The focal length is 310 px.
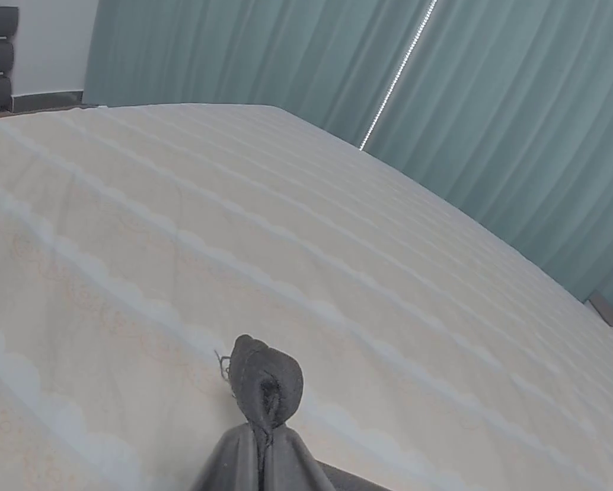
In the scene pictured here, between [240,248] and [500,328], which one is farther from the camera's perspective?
[500,328]

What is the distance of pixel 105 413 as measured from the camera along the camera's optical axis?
9.9cm

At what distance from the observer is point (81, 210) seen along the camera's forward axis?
7.63 inches

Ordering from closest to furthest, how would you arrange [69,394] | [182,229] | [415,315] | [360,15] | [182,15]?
[69,394]
[182,229]
[415,315]
[360,15]
[182,15]

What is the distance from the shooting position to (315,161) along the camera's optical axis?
0.589 meters

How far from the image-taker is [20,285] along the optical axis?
122 mm

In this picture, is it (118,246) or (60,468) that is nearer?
(60,468)

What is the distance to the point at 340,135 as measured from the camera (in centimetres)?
129.8

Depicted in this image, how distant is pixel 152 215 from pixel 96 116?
0.879ft

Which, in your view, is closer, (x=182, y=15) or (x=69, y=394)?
(x=69, y=394)

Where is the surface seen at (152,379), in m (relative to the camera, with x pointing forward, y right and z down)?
(0.123, -0.070, 0.062)

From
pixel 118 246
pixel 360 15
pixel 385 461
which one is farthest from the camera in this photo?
pixel 360 15

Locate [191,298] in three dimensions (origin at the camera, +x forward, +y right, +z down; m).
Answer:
(0.176, -0.070, 0.032)

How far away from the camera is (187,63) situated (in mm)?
1335

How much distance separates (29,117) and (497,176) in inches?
57.03

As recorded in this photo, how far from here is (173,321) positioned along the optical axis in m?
0.156

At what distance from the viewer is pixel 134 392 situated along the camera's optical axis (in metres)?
0.113

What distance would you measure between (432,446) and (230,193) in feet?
0.930

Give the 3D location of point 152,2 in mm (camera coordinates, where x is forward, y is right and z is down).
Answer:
(1220, -726, -1266)

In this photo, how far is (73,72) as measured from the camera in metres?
1.342

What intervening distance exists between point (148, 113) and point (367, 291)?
1.452 ft

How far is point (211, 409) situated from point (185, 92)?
1635 millimetres

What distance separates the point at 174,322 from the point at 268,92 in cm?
136.1
